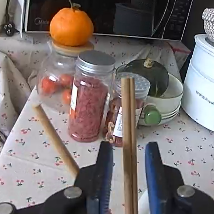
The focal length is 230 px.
### Which is the more distant of the spot at (105, 88) and the dark squash seen at (157, 85)?
The dark squash seen at (157, 85)

### Depth to the spot at (36, 11), please. Measure in cm. A rough figure will do.
44 cm

### Check if the spot at (102, 204) is closer to camera than the spot at (158, 120). (yes/no)
Yes

### What's the camera-distance offset of the spot at (56, 53) beyond the spot at (84, 64) in cm? A rough figure will do.
10 cm

### depth from camera for the spot at (121, 31)
Measure in cm. A rough figure will do.
56 cm

### Q: distance between the spot at (36, 11) and the dark squash seen at (157, 85) in cm? A rough figure will do.
30 cm

